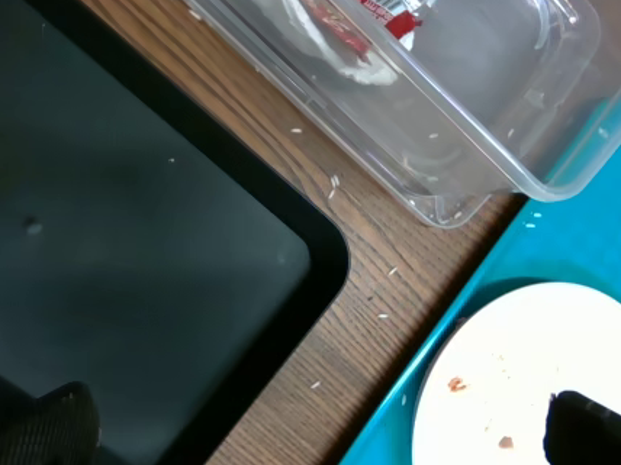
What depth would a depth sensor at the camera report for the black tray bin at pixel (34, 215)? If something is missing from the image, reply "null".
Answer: About 23.6 cm
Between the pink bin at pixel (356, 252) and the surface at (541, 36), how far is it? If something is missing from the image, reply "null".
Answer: null
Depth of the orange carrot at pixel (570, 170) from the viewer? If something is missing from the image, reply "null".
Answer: null
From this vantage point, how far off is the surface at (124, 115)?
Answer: About 24.7 cm
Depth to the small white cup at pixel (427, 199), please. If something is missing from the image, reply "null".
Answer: null
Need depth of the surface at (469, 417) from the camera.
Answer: About 28.0 cm
